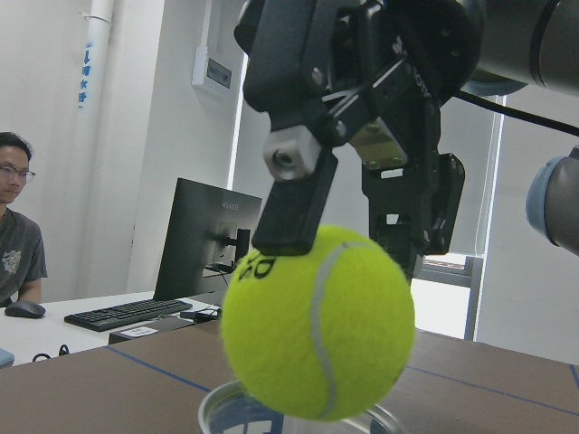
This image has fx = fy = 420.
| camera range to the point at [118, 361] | 71.8 cm. |
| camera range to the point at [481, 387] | 82.1 cm. |
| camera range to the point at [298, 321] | 12.9 cm. |
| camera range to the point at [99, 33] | 242.5 cm. |
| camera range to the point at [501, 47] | 27.4 cm. |
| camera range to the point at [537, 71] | 27.1 cm. |
